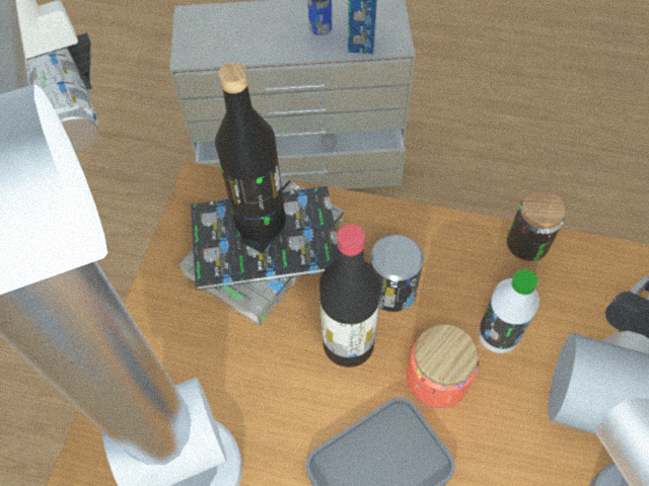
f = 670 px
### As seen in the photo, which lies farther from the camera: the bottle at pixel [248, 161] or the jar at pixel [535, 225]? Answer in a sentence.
Comparing how far the bottle at pixel [248, 161] and the jar at pixel [535, 225] are from the camera, the farther is the jar.

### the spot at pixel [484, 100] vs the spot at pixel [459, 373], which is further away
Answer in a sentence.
Looking at the spot at pixel [484, 100] and the spot at pixel [459, 373], the one further back is the spot at pixel [484, 100].

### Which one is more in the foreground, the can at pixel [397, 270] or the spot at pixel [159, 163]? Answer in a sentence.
In the depth comparison of the can at pixel [397, 270] and the spot at pixel [159, 163], the closer one is the can at pixel [397, 270].

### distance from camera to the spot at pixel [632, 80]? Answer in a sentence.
From where the picture was taken, the spot at pixel [632, 80] is about 2.464 m away.

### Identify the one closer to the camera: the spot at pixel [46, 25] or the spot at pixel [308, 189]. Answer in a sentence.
Looking at the spot at pixel [46, 25] and the spot at pixel [308, 189], what sits nearer the lens is the spot at pixel [46, 25].

